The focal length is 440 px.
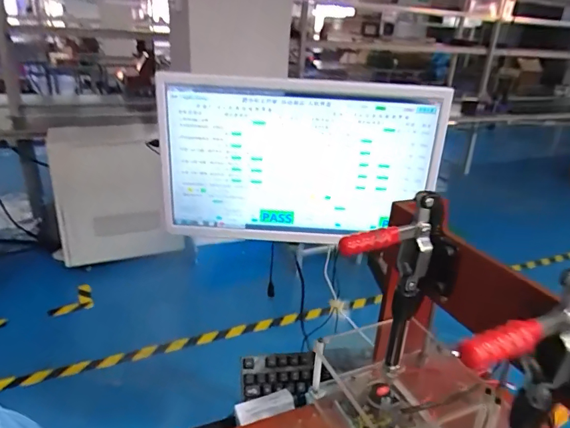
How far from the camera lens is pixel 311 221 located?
73.7cm

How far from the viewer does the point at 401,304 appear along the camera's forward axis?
468mm

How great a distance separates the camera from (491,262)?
1.323 ft

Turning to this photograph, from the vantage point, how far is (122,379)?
1803 mm

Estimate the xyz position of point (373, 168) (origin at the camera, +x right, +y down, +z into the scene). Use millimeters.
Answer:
(138, -71, 686)

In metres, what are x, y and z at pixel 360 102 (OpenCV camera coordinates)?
(0.108, -0.160, 0.631)

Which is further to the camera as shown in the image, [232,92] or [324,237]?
[324,237]

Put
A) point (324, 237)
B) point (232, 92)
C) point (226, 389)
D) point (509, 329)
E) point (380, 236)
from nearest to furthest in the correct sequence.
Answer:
point (509, 329) < point (380, 236) < point (232, 92) < point (324, 237) < point (226, 389)

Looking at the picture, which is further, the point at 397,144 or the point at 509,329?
the point at 397,144

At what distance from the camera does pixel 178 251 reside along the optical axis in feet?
8.591

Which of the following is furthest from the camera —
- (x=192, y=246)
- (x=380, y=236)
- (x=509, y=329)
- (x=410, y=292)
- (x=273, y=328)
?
(x=192, y=246)

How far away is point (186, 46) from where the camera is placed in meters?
2.181

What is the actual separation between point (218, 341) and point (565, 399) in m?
1.745

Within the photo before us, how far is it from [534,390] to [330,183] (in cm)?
42.8

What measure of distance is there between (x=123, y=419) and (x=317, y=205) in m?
1.403

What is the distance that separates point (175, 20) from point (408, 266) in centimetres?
215.8

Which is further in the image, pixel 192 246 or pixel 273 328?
pixel 192 246

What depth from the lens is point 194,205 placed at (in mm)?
731

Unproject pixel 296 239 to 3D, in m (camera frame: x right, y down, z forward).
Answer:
(0.019, 0.043, 0.739)

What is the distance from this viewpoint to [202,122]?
673 mm

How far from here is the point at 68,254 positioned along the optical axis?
7.788 feet

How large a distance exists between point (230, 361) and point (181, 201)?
1257 mm

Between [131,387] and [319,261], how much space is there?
3.135 feet
